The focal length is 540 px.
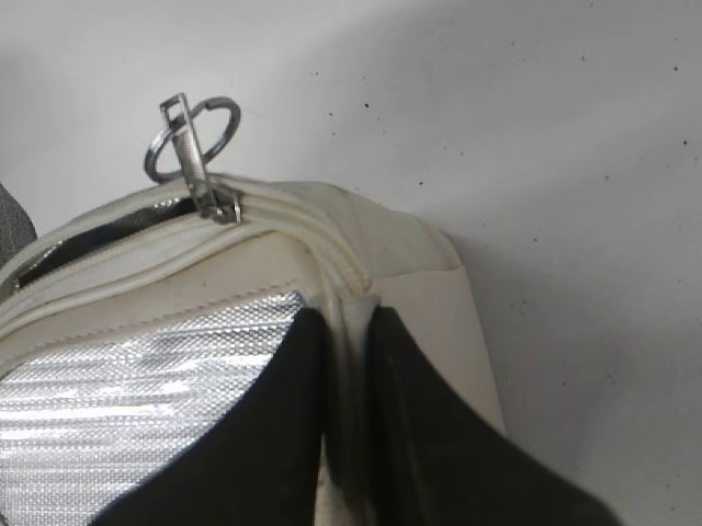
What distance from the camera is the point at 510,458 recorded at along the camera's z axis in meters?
0.067

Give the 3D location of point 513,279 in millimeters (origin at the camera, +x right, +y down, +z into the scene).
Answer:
(67, 15, 225)

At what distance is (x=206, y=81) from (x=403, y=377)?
0.231 m

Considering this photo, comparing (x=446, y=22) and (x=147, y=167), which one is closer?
(x=446, y=22)

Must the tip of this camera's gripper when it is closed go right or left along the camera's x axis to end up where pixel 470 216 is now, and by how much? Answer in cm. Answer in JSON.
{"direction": "right", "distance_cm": 5.1}

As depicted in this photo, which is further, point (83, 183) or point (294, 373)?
point (83, 183)

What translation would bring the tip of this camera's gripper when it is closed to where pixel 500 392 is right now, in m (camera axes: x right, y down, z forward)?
(0.063, 0.037, 0.104)

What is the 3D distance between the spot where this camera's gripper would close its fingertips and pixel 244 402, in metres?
0.041

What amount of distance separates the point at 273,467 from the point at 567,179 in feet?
0.619

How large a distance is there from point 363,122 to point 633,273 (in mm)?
130

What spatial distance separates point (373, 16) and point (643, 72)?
116mm

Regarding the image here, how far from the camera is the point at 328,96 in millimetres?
254

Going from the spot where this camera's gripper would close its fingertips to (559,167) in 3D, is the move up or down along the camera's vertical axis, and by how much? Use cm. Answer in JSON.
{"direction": "up", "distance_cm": 5.6}

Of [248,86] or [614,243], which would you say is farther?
[248,86]

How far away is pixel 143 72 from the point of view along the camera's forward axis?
11.43 inches

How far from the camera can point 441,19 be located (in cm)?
23.8

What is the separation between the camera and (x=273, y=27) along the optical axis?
26.5cm

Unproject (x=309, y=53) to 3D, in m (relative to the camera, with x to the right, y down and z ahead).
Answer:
(-0.021, -0.091, 0.258)

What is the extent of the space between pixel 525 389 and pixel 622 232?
0.241 ft

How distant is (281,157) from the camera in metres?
0.262

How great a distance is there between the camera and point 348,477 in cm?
10.1

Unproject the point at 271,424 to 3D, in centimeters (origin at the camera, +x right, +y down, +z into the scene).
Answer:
(-1.2, 2.6, 7.7)

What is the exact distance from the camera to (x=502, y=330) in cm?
22.6

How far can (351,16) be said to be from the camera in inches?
9.90

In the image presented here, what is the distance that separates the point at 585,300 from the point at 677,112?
8.0 cm

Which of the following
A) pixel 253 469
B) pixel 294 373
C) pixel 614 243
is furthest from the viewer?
pixel 614 243

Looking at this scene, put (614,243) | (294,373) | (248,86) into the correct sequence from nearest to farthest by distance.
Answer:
(294,373), (614,243), (248,86)
